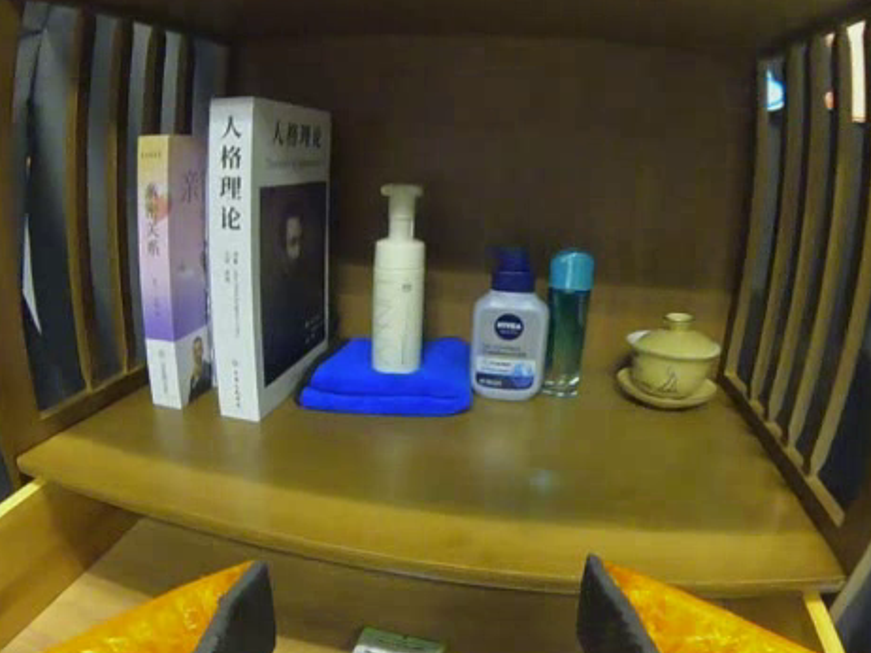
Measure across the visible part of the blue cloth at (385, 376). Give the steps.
Real size ≈ 12.3 cm
Edges: (312, 376), (466, 376)
Size in the image = 466 - 312 = 154 px
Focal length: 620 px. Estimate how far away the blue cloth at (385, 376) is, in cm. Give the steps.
Depth = focal length * real size / size in the image = 620 * 12.3 / 154 = 49.5 cm
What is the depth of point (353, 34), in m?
0.545
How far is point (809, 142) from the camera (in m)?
0.376
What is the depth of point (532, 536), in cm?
31.8
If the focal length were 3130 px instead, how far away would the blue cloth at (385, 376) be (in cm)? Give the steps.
Depth = focal length * real size / size in the image = 3130 * 12.3 / 154 = 250.0 cm
